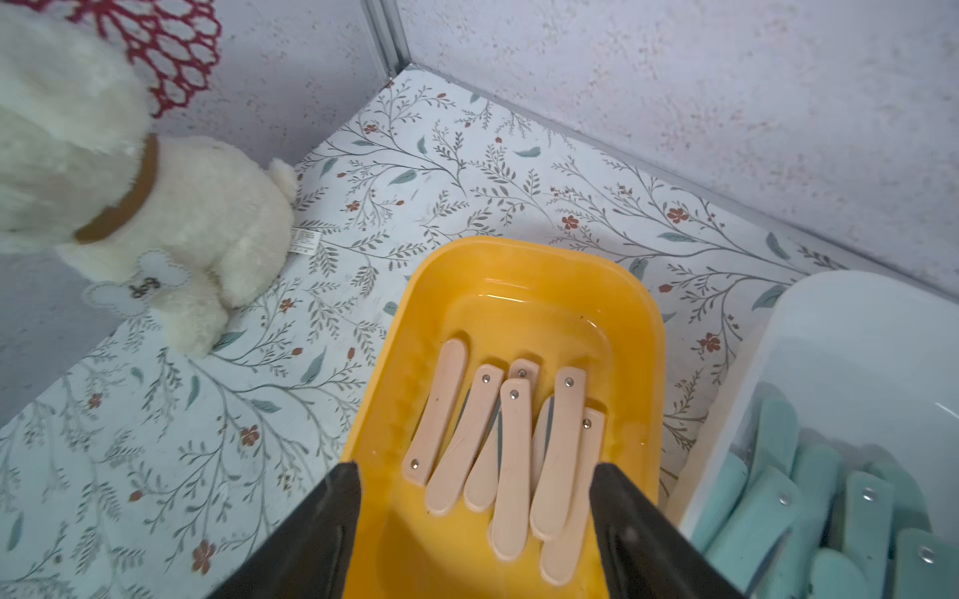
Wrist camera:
Where is the yellow storage box near <518, 248> left-right relative to the gripper fingers, and how far?
A) 3 centimeters left
B) 3 centimeters right

B)

How distant is the white box near <856, 322> from the gripper fingertips?
A) 27 centimeters
B) 56 centimeters
C) 13 centimeters

A)

In the wrist image, what vertical offset does the yellow storage box near <518, 248> have from the end effector's pointing axis? A rough figure will do.

1 centimeter up

